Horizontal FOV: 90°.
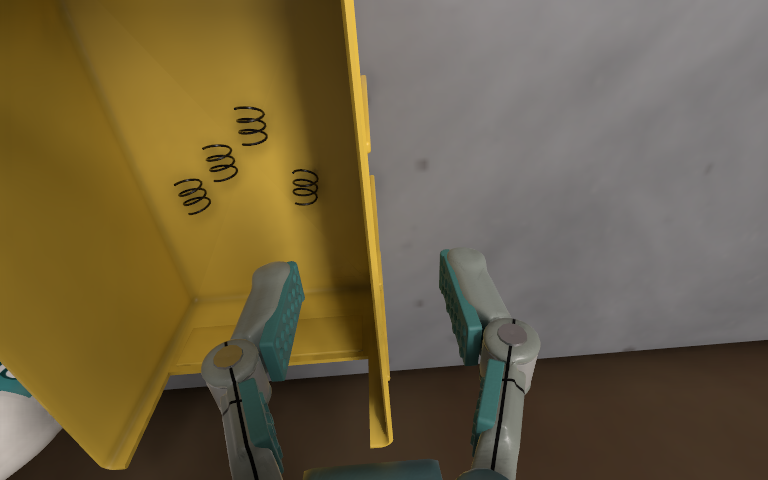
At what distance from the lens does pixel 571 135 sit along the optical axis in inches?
9.49

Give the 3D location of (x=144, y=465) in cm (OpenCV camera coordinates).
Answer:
(-19.0, 17.9, 30.5)

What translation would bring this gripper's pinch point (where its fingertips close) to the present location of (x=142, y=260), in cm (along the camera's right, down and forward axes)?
(-14.4, -0.3, 11.7)

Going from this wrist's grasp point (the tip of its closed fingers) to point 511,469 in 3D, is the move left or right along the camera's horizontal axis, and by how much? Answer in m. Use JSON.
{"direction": "right", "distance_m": 0.027}

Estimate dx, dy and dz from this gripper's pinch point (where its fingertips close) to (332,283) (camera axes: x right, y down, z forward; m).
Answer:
(-0.035, 0.018, 0.174)

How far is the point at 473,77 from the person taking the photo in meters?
0.219

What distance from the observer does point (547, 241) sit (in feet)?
0.938

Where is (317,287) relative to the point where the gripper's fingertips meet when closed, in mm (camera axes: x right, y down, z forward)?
(-47, 21, 175)

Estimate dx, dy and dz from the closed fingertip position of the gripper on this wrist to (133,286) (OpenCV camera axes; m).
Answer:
(-0.143, 0.012, 0.107)

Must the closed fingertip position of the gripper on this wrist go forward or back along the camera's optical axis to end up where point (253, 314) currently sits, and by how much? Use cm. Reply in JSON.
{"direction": "back", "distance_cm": 1.7}

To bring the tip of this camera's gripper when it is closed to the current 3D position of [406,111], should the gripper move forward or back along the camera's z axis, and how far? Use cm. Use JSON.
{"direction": "forward", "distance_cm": 10.8}

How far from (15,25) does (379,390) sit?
0.242m

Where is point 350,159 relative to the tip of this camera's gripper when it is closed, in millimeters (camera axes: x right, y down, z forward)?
(-17, -65, 119)

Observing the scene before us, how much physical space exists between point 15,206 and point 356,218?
0.168 meters

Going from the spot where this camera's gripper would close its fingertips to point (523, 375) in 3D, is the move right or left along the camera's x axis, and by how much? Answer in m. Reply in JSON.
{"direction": "right", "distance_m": 0.035}

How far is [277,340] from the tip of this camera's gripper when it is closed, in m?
0.033

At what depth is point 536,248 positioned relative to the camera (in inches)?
11.38

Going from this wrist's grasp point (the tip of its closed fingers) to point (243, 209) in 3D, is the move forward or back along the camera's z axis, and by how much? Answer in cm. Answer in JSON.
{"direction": "forward", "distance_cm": 13.5}

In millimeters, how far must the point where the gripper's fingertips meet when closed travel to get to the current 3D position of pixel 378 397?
125

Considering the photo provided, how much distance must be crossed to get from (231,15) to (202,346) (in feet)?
0.652
